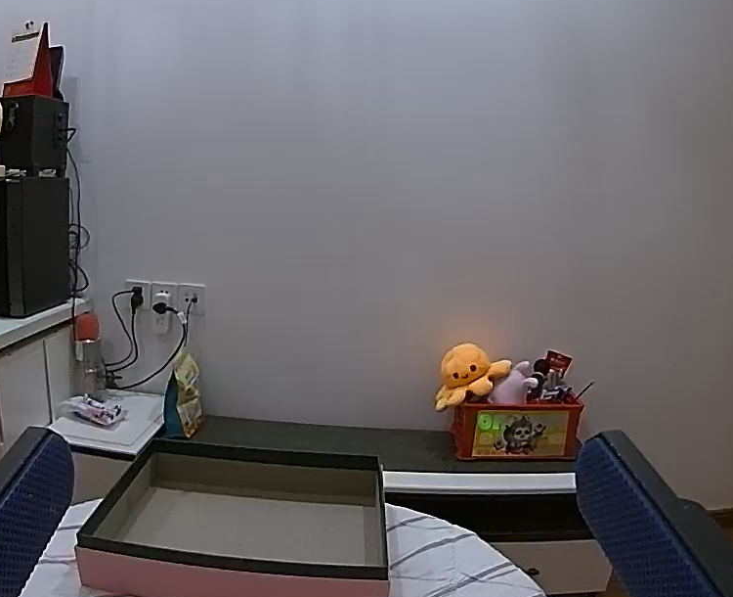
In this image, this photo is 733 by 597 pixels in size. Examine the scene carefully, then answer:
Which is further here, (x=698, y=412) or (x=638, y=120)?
(x=698, y=412)

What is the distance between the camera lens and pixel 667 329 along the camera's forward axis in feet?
5.404

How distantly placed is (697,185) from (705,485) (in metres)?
0.980

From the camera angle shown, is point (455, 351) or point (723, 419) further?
point (723, 419)

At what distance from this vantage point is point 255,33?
1.535 metres

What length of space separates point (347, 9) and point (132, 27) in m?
0.630

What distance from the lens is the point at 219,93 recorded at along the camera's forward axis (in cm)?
155.8

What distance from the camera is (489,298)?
64.38 inches

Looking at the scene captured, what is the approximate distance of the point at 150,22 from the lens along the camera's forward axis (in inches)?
60.22

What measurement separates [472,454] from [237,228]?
2.832 ft

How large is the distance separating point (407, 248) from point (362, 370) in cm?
35.8

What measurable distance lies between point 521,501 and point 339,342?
651mm

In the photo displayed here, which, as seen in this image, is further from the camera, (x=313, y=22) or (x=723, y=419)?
(x=723, y=419)

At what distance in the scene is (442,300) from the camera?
1636mm

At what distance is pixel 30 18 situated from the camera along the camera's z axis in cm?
152.6

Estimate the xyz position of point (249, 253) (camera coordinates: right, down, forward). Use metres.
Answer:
(-0.317, -0.120, 1.621)

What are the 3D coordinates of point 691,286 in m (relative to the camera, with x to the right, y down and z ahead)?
(0.979, -0.025, 1.628)

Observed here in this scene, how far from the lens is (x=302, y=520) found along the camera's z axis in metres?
0.623

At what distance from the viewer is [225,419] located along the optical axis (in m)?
1.673

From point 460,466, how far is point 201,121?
1.139 metres

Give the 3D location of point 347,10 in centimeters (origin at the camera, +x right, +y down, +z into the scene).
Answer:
(-4.3, -78.7, 152.4)
